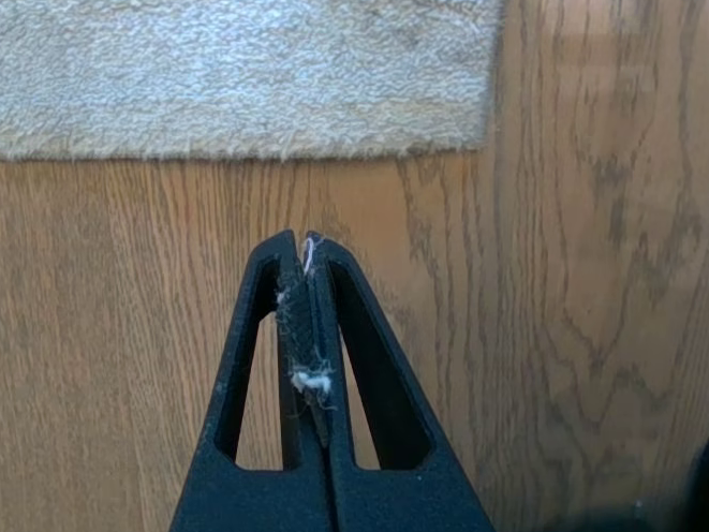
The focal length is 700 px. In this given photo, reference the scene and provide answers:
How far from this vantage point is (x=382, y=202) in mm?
451

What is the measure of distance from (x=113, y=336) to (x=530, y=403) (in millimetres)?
297

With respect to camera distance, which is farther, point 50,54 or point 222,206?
point 222,206

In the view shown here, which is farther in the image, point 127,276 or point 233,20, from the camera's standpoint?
point 127,276

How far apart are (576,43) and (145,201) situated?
0.886 feet

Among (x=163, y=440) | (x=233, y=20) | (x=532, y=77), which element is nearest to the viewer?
(x=233, y=20)

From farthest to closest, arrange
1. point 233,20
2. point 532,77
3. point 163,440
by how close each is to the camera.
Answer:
1. point 163,440
2. point 532,77
3. point 233,20

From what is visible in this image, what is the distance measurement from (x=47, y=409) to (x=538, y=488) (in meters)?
0.371

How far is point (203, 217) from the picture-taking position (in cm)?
44.1

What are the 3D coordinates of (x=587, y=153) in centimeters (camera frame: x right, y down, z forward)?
(13.8, -6.7, 45.3)

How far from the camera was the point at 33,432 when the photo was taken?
1.598 ft

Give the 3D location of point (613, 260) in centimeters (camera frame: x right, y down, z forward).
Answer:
(16.3, -0.3, 48.1)

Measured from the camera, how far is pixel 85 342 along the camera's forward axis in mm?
464

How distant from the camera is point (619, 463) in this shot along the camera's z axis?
0.545 m

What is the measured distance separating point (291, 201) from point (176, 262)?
8.5cm

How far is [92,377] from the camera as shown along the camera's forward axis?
0.474 metres

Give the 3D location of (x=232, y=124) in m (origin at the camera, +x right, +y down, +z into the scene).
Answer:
(-0.070, -0.079, 0.393)

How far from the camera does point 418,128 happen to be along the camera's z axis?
40.9 centimetres

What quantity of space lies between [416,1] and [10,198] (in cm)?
27.1

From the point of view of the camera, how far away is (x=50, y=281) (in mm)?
445

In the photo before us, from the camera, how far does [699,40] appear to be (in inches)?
17.12

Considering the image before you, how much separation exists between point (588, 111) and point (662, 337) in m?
0.168
